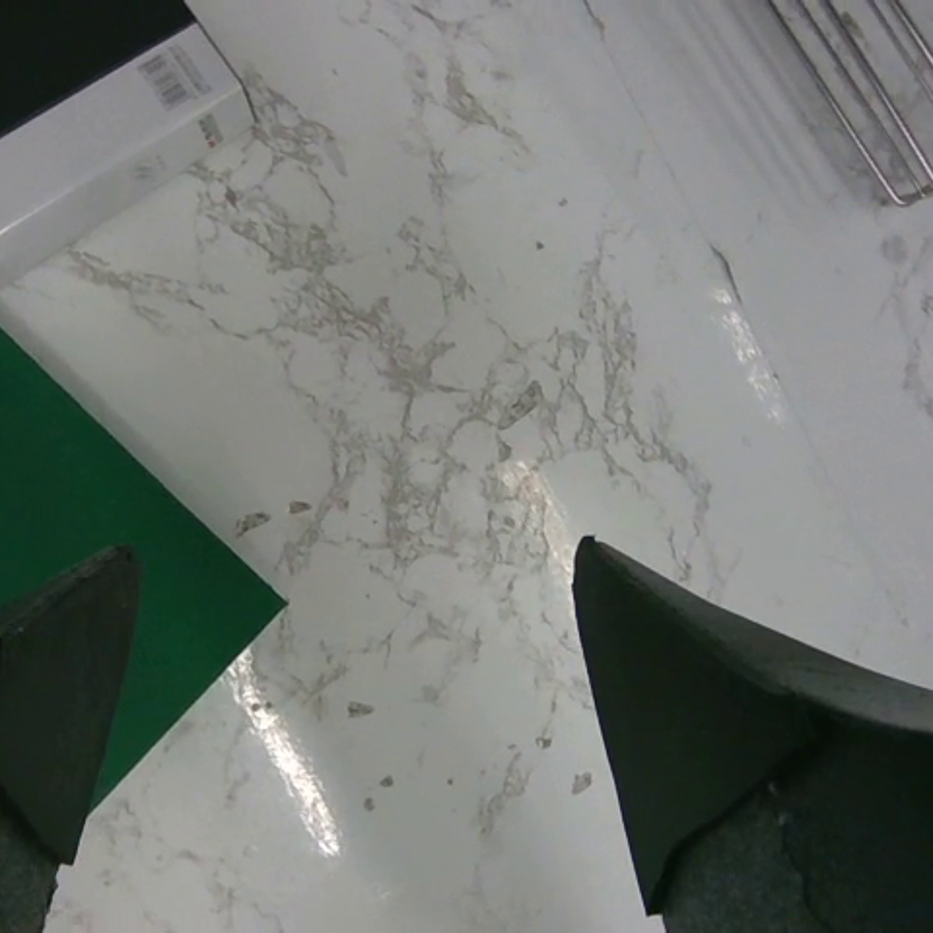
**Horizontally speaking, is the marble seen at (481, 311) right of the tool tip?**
yes

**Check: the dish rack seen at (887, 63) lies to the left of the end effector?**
no

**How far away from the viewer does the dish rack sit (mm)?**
352 millimeters

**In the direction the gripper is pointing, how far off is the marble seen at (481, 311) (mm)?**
183 millimeters

